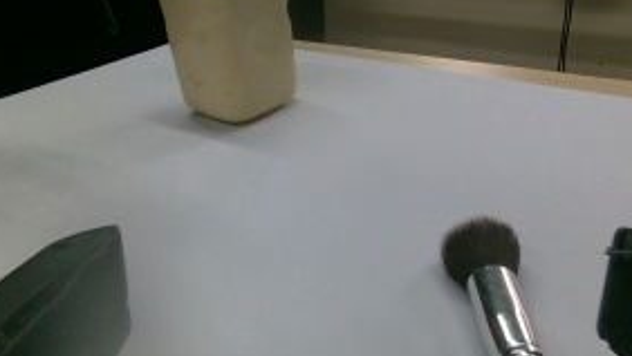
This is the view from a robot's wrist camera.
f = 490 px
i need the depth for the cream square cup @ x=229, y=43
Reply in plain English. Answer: In this image, the depth of the cream square cup @ x=229, y=43 is roughly 37.1 centimetres.
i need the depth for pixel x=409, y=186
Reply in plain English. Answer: In this image, the depth of pixel x=409, y=186 is roughly 29.7 centimetres.
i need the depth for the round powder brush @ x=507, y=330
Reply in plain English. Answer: In this image, the depth of the round powder brush @ x=507, y=330 is roughly 17.3 centimetres.
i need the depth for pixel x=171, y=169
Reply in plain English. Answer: In this image, the depth of pixel x=171, y=169 is roughly 34.8 centimetres.
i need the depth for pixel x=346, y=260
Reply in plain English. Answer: In this image, the depth of pixel x=346, y=260 is roughly 24.1 centimetres.
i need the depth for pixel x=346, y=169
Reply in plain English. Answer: In this image, the depth of pixel x=346, y=169 is roughly 32.3 centimetres.
